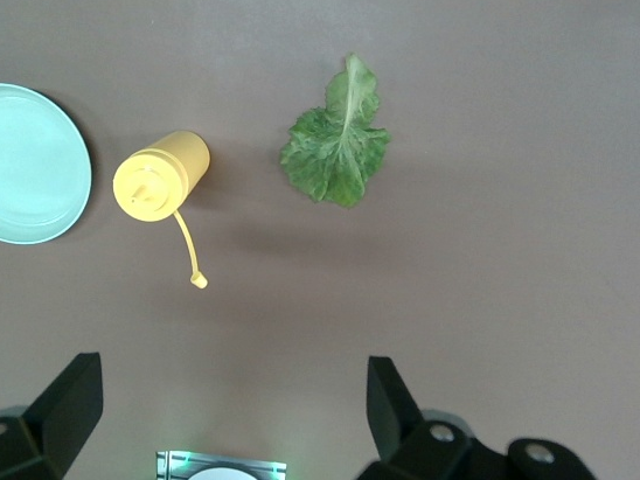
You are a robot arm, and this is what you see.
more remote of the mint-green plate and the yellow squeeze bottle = mint-green plate
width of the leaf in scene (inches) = 5.4
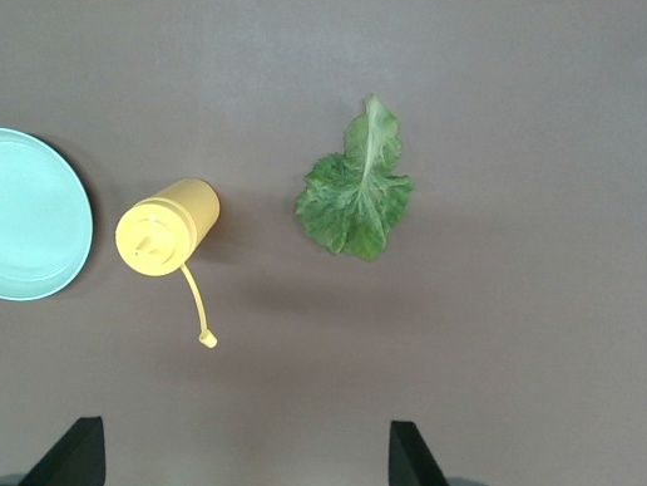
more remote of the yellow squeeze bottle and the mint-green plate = mint-green plate
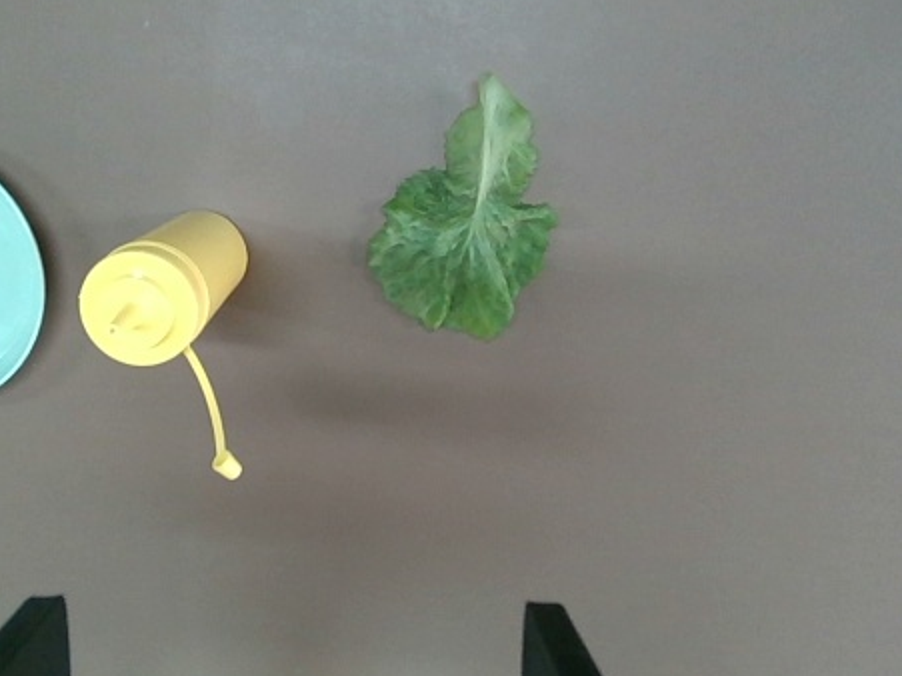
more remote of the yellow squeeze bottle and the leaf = leaf
